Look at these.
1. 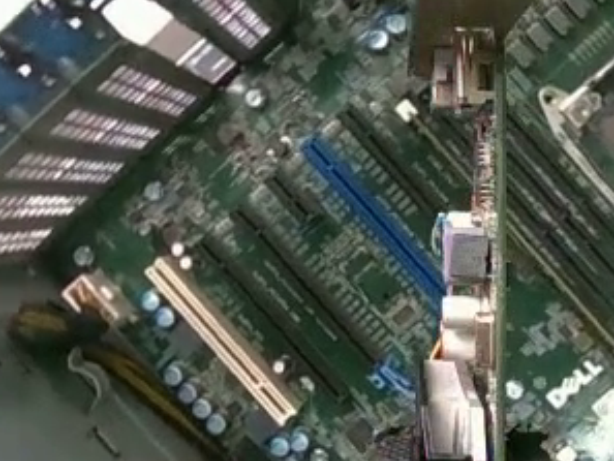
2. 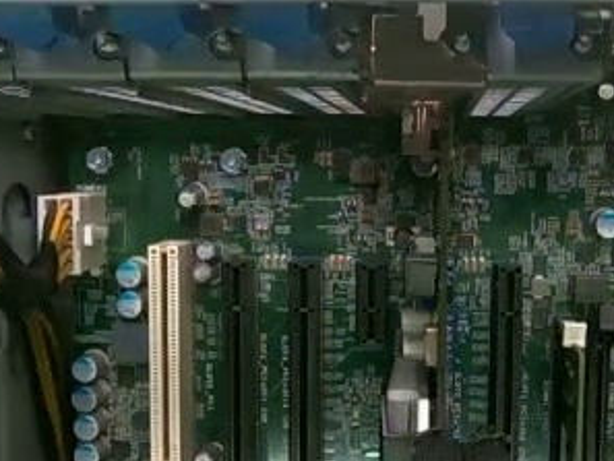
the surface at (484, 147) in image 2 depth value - 24.2 centimetres
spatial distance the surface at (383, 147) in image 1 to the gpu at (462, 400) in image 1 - 20.0 centimetres
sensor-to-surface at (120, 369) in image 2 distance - 26.3 centimetres
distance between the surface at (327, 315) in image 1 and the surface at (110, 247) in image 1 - 9.9 centimetres
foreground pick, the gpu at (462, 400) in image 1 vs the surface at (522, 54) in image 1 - the gpu at (462, 400) in image 1
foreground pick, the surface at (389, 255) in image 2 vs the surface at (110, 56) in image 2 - the surface at (110, 56) in image 2
